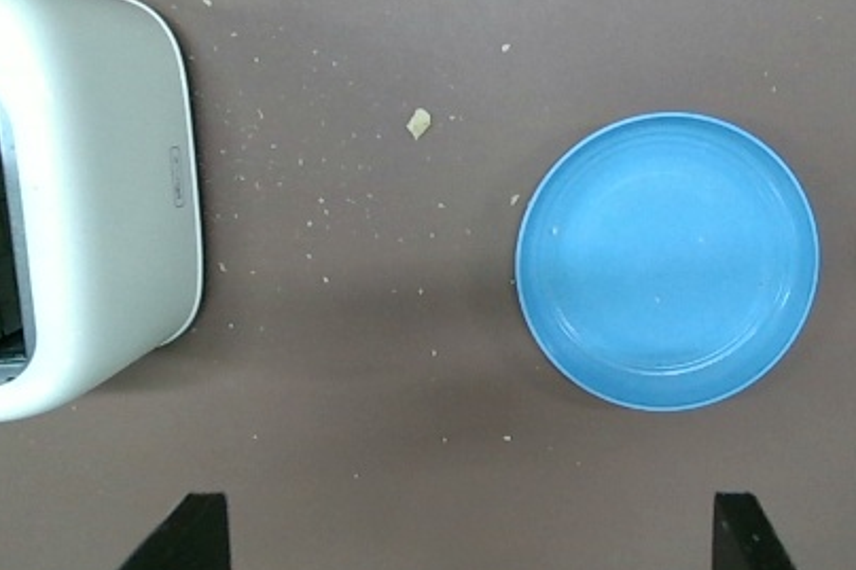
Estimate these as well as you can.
<question>Does the width of the blue plate exceed 10 inches?</question>
<answer>No.</answer>
<question>Which one is closer up, the toaster or the blue plate?</question>
<answer>toaster</answer>
